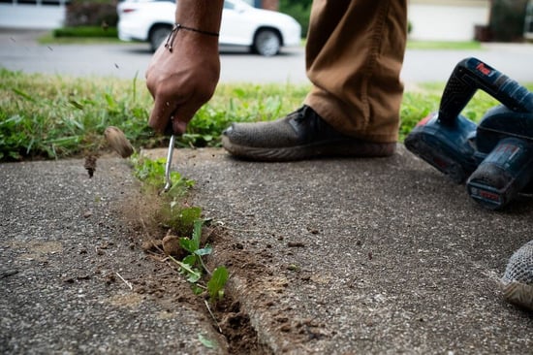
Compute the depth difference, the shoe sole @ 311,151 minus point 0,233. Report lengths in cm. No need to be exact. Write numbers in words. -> Thirty-nine centimetres.
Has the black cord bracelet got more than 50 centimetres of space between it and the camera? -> Yes.
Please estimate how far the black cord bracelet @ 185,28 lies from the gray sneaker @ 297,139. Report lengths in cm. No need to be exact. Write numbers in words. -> Forty centimetres.
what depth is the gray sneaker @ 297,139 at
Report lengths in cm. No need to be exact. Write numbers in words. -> One hundred sixty-one centimetres.
